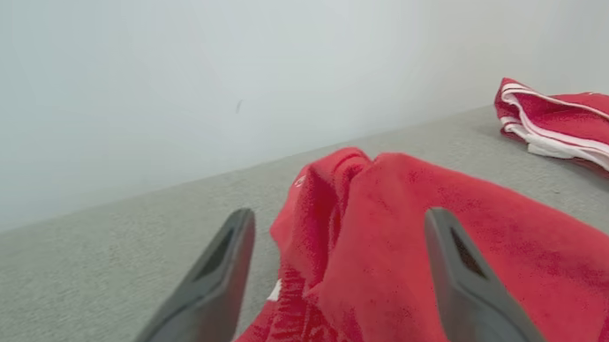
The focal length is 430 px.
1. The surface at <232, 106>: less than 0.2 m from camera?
Nope
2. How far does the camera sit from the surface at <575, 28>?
Around 0.754 m
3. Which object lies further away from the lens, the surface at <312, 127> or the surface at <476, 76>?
The surface at <476, 76>
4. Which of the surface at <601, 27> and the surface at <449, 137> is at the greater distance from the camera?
The surface at <601, 27>
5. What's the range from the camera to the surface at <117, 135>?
Around 0.458 m
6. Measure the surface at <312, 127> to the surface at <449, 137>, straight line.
Around 0.187 m
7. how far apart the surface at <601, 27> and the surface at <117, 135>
Around 0.871 m
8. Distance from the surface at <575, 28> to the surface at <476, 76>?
Around 0.253 m
